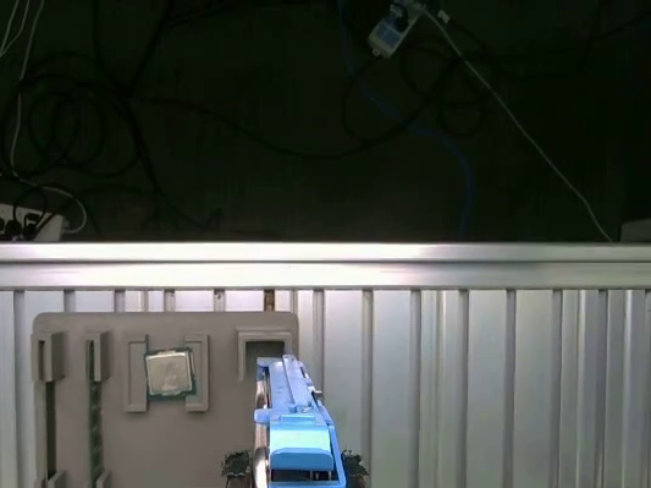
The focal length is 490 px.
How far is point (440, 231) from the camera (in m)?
1.239
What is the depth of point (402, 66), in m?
1.211
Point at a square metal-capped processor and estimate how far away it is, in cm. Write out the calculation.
Pixel: (169, 367)
Edges: (168, 350), (172, 398)
Apparent size = sqrt((172 - 168)**2 + (398 - 350)**2) = 48 px
Physical size ~ 3.6 cm
Distance = focal length * physical size / apparent size = 490 * 3.6 / 48 = 36.8 cm
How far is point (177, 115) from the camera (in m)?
1.202
